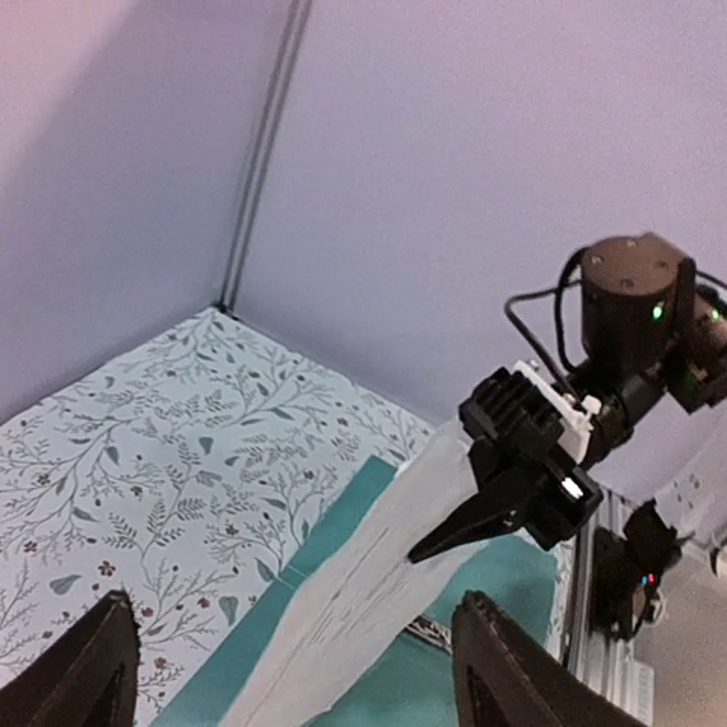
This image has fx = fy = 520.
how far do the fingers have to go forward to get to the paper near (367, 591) 12.5 centimetres
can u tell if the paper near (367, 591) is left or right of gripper right
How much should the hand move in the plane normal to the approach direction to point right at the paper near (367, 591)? 4.0 centimetres to the right and 14.6 centimetres down
